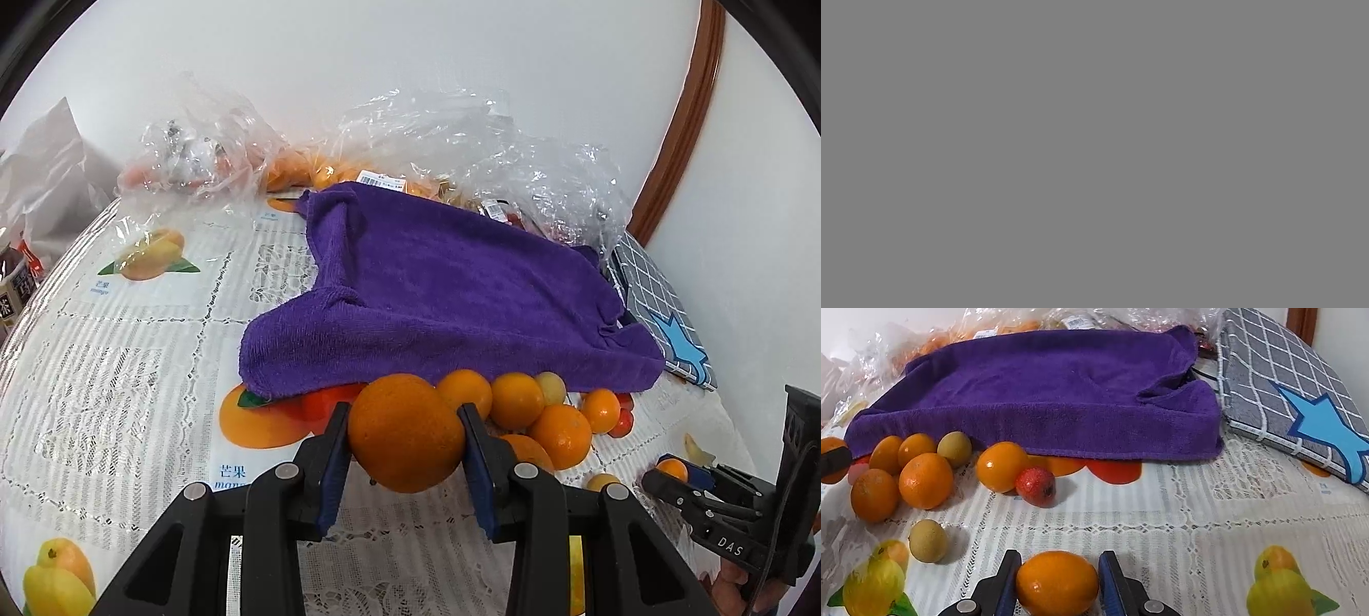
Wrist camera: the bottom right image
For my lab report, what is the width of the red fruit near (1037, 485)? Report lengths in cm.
2.4 centimetres
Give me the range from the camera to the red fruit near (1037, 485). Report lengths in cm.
14.5 centimetres
